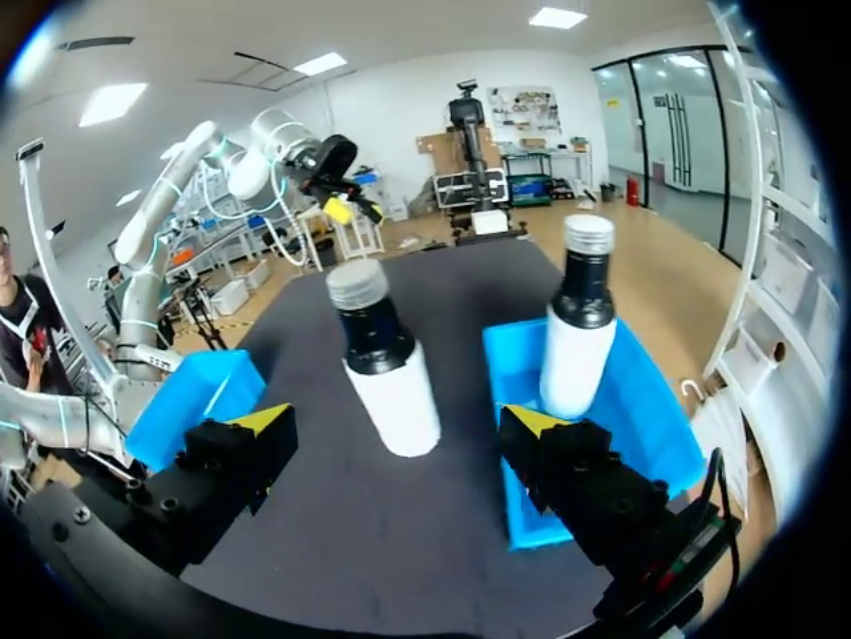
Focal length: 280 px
If the robot exchanged the positions of the bottle at (580, 312) and the cap at (359, 285), would the cap at (359, 285) appear on the right or left of the bottle at (580, 312)?
A. right
B. left
A
From the camera's viewpoint, on which side of the bottle at (580, 312) is the cap at (359, 285) located: left or right?
A. left
B. right
A
